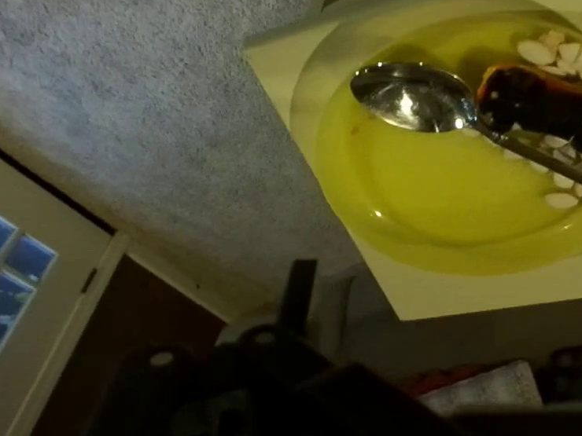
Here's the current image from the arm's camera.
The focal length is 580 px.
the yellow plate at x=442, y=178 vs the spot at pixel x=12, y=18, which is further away The spot at pixel x=12, y=18
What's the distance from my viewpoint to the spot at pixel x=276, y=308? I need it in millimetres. Roughly 2531 millimetres
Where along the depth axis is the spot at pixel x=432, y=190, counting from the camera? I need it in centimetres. Roughly 34.9 centimetres
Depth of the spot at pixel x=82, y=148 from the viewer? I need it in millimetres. Roughly 2072 millimetres
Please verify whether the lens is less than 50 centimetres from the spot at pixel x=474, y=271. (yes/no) Yes
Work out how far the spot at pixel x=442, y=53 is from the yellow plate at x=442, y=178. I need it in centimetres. Roughly 8.6 centimetres
